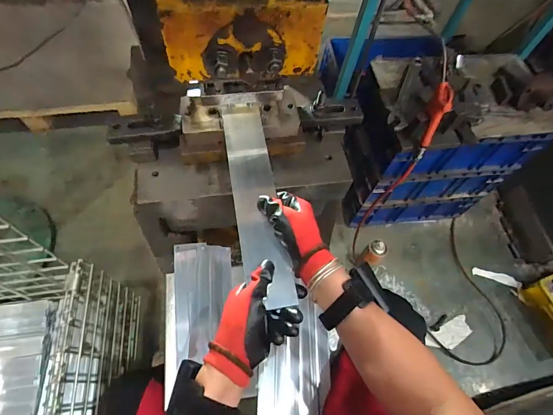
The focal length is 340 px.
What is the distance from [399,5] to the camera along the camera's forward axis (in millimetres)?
2033

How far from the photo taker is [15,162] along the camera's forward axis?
1.366 metres

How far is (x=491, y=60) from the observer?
1106mm

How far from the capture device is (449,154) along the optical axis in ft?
3.137

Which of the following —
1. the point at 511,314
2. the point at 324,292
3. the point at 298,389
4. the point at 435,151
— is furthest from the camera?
the point at 511,314

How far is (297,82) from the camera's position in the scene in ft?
2.219

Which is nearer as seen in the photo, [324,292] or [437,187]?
[324,292]

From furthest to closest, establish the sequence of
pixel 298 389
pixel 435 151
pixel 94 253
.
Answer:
pixel 94 253 → pixel 435 151 → pixel 298 389

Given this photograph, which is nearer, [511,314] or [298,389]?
[298,389]

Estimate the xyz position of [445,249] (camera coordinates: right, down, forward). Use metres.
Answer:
(0.682, 0.172, 1.384)

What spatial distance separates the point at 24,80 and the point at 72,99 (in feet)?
0.579

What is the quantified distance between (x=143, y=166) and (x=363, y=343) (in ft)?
1.415

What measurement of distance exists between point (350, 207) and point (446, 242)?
0.464 m

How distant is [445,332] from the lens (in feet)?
4.061

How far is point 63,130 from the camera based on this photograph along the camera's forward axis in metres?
1.398

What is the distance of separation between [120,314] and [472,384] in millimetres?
1138

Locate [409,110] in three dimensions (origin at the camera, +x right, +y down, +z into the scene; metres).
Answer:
(0.341, -0.250, 0.885)

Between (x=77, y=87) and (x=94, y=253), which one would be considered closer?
(x=94, y=253)

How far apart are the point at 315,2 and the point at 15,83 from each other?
146.4 centimetres

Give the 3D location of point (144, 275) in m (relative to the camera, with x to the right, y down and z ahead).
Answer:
(-0.463, 0.239, 1.197)

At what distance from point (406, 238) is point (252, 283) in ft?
3.621

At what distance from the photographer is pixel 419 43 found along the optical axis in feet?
3.979

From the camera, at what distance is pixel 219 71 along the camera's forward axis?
1.234 ft
